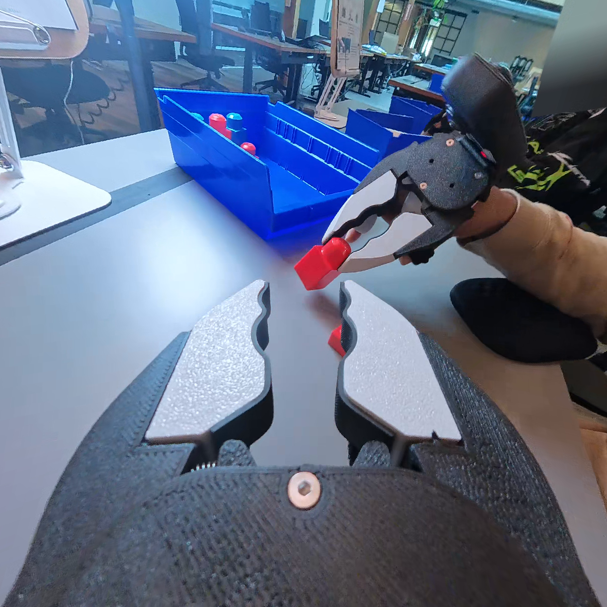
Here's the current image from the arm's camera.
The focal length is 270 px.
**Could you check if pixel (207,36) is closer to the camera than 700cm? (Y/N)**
Y

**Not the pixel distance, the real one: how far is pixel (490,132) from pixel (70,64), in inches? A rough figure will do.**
96in

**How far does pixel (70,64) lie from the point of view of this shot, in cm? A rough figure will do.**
161cm

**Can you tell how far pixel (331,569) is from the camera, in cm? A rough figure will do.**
4cm

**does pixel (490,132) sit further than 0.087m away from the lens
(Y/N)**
Y

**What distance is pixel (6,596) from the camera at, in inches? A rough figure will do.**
5in

